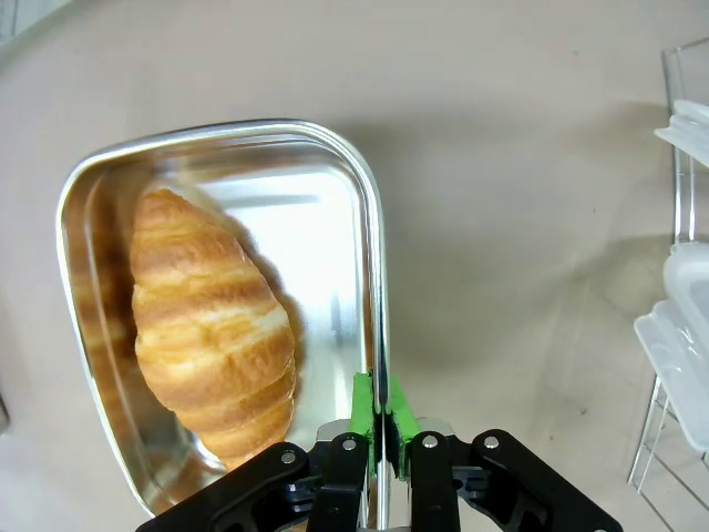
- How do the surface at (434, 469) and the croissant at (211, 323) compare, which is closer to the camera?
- The surface at (434, 469) sits closer.
